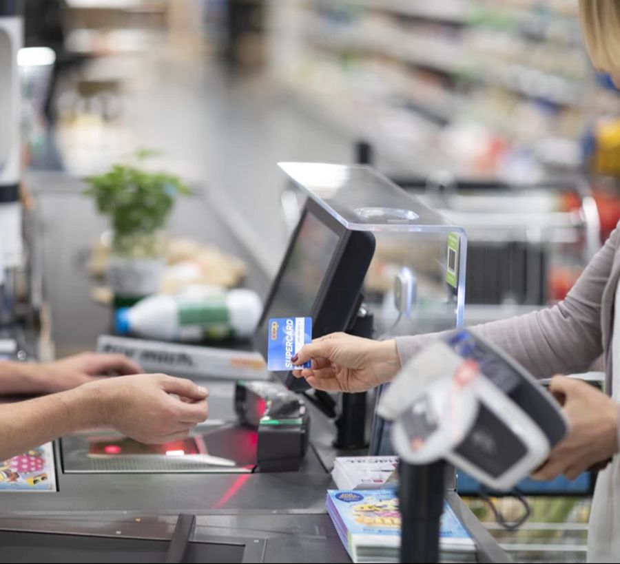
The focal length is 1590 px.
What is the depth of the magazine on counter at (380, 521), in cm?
176.8
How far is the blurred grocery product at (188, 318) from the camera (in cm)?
263.6
